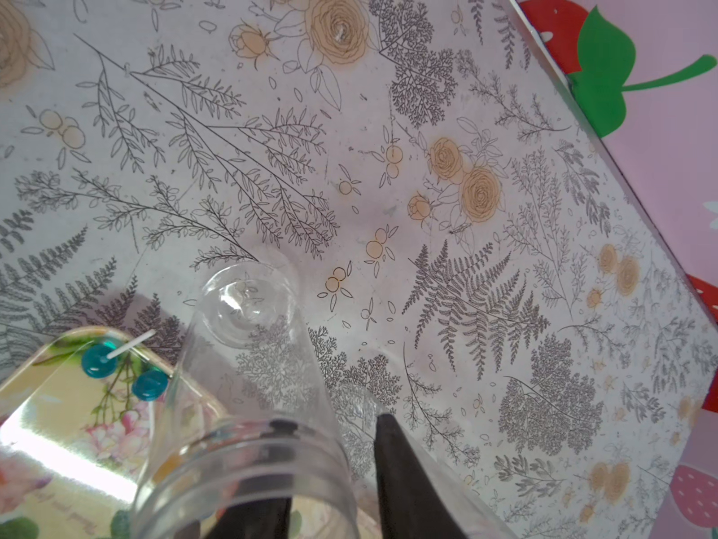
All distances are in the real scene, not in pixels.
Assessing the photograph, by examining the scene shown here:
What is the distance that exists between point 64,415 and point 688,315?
0.611 meters

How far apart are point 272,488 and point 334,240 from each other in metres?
0.143

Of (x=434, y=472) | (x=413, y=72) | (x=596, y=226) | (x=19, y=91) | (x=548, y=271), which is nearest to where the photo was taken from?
(x=19, y=91)

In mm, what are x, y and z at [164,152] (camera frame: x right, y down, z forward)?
(-103, -57, 149)

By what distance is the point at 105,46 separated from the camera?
0.133 meters

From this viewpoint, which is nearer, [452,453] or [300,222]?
[300,222]

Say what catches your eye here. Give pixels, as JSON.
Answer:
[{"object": "empty jar", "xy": [247, 373]}]

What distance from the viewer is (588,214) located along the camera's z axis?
1.008 ft

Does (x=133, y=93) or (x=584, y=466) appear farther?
(x=584, y=466)

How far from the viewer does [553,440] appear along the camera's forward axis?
317mm

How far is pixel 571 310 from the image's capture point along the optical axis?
12.17 inches

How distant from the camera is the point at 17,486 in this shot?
0.434 ft

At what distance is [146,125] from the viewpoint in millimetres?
144

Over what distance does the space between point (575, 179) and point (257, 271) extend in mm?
293

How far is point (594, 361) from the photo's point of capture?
13.14 inches

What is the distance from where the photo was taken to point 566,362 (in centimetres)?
31.4

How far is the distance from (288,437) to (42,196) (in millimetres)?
156

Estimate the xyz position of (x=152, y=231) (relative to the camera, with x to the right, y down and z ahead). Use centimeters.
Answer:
(-11.0, -1.9, 15.0)
